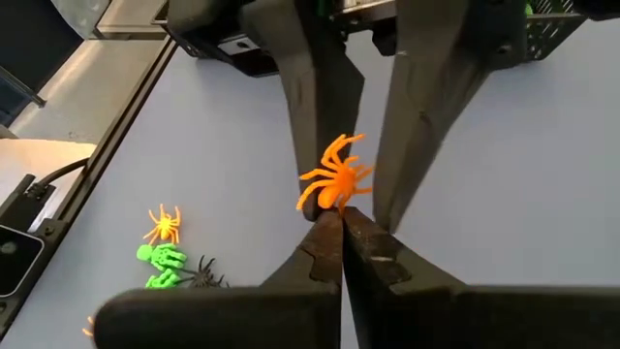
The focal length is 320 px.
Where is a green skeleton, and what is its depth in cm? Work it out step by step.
Position in the image: (162, 255)
Edges: (137, 257), (186, 257)
Apparent size = 186 − 137 = 49 px
Physical size ≈ 3.7 cm
Depth = focal length × physical size ÷ apparent size = 320 × 3.7 ÷ 49 = 24.2 cm
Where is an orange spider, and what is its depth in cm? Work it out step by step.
Position in the image: (341, 188)
Edges: (333, 204), (339, 136)
Apparent size = √((339 − 333)² + (204 − 136)²) = 68 px
Physical size ≈ 2.3 cm
Depth = focal length × physical size ÷ apparent size = 320 × 2.3 ÷ 68 = 10.8 cm
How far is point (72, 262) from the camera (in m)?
0.24
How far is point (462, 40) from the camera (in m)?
0.09
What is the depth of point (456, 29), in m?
0.08
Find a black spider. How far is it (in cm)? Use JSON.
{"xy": [203, 279], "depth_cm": 21.6}
